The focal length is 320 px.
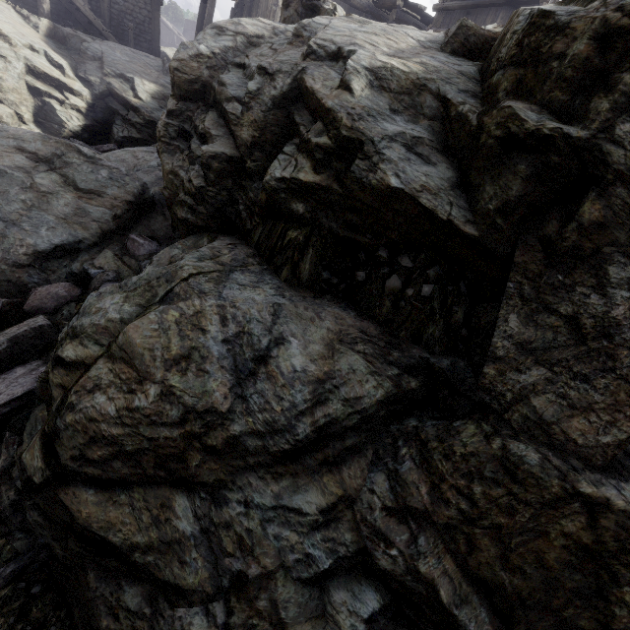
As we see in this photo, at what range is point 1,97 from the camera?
11180 millimetres

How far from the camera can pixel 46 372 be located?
3.20 metres

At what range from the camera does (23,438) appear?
3.63 m

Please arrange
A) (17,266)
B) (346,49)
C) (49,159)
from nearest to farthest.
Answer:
(346,49) < (17,266) < (49,159)

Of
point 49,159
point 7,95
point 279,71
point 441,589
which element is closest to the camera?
point 441,589

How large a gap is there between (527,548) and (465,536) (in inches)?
16.1

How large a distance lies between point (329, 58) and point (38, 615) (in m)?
6.92

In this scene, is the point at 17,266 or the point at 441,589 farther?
the point at 17,266

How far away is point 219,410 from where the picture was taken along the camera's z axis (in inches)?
104

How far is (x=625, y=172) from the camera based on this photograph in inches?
88.4

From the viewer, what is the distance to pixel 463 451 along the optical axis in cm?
258

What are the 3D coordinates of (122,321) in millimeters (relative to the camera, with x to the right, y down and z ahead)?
(-1884, 63, 3084)

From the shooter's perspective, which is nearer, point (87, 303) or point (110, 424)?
point (110, 424)

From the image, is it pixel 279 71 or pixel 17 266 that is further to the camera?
pixel 17 266

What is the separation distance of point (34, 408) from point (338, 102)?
522 centimetres

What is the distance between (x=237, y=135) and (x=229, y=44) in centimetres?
213

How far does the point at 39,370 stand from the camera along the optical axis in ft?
13.9

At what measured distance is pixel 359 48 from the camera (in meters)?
3.81

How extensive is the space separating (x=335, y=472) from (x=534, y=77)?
12.5 ft

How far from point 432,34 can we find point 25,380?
7.40 metres

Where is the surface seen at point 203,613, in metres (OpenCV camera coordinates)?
(-0.84, 2.25, 2.38)

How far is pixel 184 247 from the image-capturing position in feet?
15.3

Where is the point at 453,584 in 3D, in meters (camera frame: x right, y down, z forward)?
(1.06, 2.07, 2.42)
